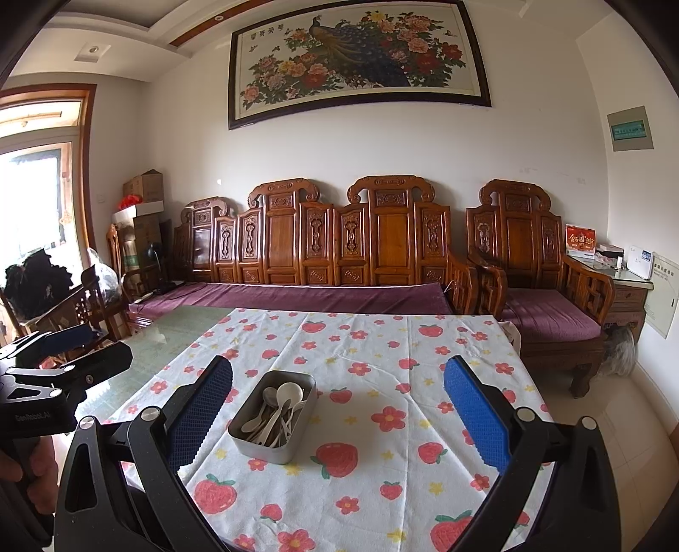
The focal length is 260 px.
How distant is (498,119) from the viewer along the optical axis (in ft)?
3.746

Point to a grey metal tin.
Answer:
[254,442]

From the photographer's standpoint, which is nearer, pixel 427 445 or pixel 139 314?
pixel 427 445

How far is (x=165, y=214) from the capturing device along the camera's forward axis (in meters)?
1.918

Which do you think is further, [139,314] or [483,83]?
[139,314]

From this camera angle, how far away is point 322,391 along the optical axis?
0.558 meters

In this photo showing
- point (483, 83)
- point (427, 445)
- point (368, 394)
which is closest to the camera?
point (427, 445)

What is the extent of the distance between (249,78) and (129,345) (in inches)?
72.99

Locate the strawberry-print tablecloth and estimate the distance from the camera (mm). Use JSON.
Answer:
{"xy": [382, 347], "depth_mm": 711}

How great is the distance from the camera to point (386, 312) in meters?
1.142

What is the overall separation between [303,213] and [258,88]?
1.018 metres

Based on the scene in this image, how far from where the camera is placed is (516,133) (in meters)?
1.139

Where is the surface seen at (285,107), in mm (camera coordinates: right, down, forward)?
(-348, -1192, 1417)

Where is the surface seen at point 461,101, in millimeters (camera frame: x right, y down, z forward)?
(750, -1120, 1158)

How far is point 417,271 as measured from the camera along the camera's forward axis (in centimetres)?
145.4

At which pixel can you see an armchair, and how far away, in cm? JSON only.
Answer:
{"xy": [534, 271], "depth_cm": 125.3}

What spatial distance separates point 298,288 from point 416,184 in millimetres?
930

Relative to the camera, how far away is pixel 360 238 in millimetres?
1518

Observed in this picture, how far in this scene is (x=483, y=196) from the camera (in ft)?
4.286

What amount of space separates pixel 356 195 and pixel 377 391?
1.229m
